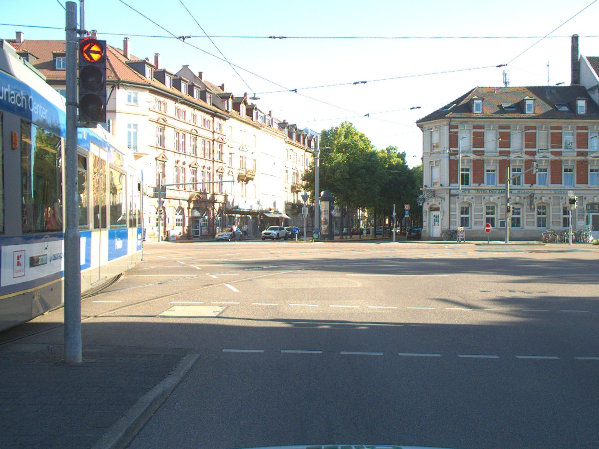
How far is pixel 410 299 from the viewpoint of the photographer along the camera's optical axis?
38.8ft

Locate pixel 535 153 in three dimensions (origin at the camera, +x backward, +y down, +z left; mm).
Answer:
(-57251, -6481, -22632)

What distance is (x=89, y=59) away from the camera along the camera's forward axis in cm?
616

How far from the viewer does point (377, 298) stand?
467 inches

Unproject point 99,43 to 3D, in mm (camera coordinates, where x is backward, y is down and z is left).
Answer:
(-6206, -1749, 2035)

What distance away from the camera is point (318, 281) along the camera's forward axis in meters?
14.8

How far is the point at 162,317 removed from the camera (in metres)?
8.98

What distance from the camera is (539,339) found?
7935 mm

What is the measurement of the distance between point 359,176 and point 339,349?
62.6 meters

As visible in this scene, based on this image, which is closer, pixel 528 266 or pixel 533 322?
pixel 533 322

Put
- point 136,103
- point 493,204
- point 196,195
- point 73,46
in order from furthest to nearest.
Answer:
point 196,195
point 136,103
point 493,204
point 73,46

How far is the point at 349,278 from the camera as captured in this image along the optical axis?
51.8ft

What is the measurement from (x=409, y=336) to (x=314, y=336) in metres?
1.29

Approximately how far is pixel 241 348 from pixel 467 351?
2.70 meters

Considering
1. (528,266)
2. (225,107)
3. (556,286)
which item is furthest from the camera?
(225,107)

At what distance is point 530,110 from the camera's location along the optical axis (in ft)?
189

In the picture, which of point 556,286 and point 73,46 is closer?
point 73,46

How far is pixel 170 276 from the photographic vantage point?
51.9ft

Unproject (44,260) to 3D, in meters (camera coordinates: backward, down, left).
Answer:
(-7.77, 0.43, 3.22)

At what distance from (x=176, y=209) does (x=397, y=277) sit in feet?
169

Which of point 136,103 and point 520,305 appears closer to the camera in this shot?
point 520,305

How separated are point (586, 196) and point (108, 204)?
54953 millimetres

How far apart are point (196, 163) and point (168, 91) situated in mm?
9552
